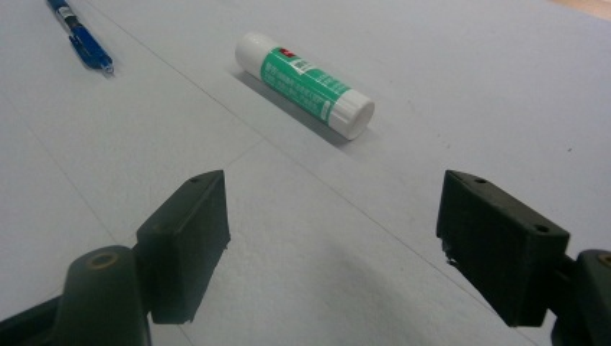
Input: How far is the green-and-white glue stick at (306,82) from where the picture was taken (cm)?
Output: 18.0
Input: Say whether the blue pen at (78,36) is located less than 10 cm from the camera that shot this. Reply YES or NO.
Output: NO.
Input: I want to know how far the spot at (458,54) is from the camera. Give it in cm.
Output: 24.0
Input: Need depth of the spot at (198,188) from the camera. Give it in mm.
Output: 84
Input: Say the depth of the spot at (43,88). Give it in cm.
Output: 20.6
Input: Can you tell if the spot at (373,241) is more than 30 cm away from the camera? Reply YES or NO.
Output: NO.
